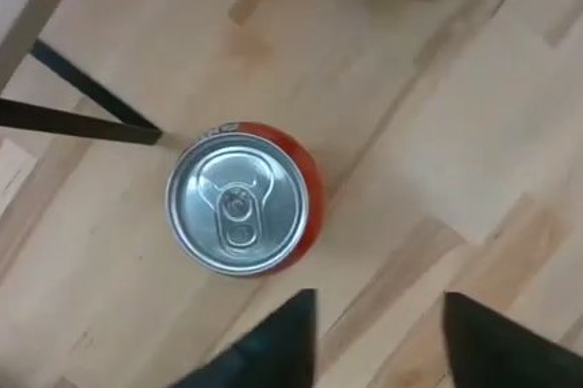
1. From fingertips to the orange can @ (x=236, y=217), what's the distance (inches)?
Something like 3.1 inches.
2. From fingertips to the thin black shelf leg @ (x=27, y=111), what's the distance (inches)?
Something like 5.9 inches.
